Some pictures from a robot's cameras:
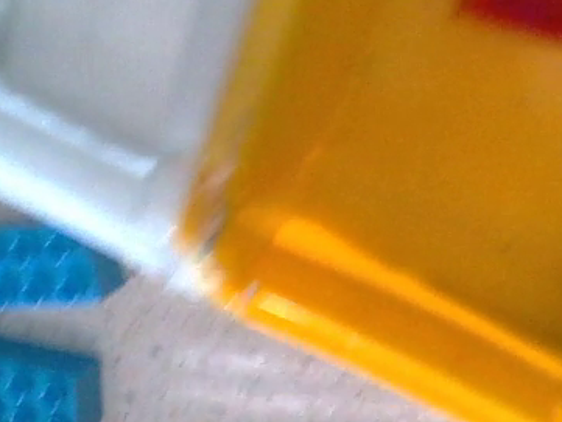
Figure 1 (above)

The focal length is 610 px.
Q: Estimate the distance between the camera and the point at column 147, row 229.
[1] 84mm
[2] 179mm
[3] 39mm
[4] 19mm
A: [2] 179mm
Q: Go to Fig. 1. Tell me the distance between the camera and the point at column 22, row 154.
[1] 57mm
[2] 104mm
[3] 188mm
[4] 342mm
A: [3] 188mm
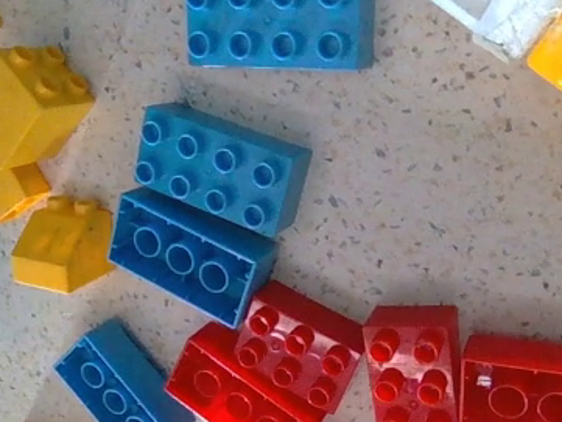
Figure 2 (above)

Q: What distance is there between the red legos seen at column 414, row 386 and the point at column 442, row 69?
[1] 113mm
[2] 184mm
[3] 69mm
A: [1] 113mm
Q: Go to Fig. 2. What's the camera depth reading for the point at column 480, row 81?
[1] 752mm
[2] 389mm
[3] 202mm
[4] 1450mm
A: [3] 202mm
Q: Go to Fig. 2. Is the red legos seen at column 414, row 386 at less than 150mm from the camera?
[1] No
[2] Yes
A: [1] No
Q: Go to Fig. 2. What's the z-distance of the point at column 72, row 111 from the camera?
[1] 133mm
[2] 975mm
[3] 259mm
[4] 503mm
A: [3] 259mm
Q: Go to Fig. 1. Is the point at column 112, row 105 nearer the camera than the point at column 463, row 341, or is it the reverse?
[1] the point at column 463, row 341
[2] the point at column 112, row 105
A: [1] the point at column 463, row 341
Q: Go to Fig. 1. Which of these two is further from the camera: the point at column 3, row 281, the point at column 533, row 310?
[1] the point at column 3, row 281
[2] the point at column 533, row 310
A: [1] the point at column 3, row 281
